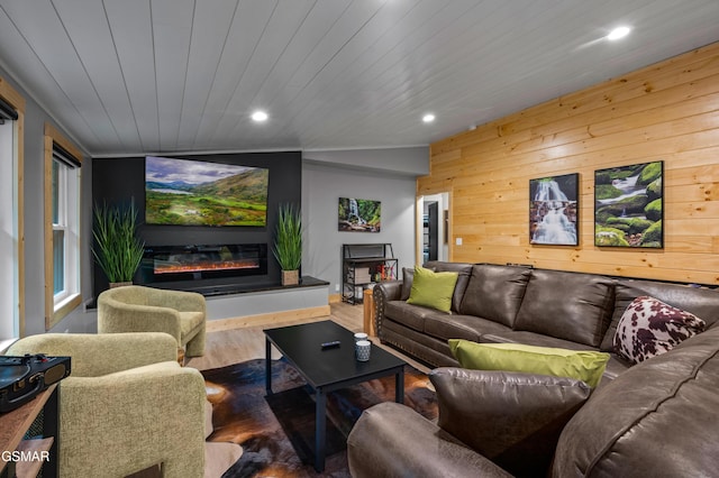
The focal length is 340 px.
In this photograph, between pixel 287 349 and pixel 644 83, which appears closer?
pixel 287 349

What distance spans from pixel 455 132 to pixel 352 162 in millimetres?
1615

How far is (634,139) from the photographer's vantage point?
324 centimetres

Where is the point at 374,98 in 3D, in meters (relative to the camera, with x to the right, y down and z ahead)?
(0.14, -1.29, 3.12)

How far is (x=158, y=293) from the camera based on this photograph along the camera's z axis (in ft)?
10.4

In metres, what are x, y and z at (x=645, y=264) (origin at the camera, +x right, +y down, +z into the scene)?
(2.66, 0.23, 3.18)

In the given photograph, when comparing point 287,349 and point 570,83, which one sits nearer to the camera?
point 287,349

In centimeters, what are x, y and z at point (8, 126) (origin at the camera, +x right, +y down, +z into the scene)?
(-204, -66, 198)

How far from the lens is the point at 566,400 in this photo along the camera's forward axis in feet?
2.93

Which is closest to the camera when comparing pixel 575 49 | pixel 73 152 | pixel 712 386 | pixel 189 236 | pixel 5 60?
pixel 712 386

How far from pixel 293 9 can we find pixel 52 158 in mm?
2401

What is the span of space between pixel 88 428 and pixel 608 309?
3.03 metres

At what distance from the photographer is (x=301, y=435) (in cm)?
203

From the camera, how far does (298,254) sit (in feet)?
15.7

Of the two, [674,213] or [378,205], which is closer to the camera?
[674,213]

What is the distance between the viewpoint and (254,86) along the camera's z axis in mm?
2525

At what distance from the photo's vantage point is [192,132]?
3520 mm

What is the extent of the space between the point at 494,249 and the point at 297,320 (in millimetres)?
2839

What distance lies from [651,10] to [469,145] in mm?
2799

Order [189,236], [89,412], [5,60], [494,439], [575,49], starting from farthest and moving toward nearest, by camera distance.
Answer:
1. [189,236]
2. [575,49]
3. [5,60]
4. [89,412]
5. [494,439]

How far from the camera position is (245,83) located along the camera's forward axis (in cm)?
245

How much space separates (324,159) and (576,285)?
3.71 metres

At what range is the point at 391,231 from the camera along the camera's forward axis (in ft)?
21.1
